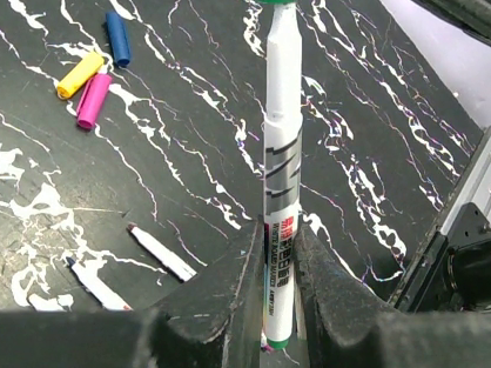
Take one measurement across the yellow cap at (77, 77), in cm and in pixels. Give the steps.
Physical size ≈ 4.2 cm
Opposite edges: (59, 96), (100, 55)
Size in the image = √((100 − 59)² + (96 − 55)²) = 58 px
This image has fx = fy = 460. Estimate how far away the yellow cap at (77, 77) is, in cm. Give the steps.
Depth = focal length × physical size / size in the image = 460 × 4.2 / 58 = 33.3 cm
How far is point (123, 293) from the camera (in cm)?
29.0
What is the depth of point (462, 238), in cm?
49.7
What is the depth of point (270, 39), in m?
0.106
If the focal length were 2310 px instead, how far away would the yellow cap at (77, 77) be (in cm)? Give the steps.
Depth = focal length × physical size / size in the image = 2310 × 4.2 / 58 = 167.3 cm
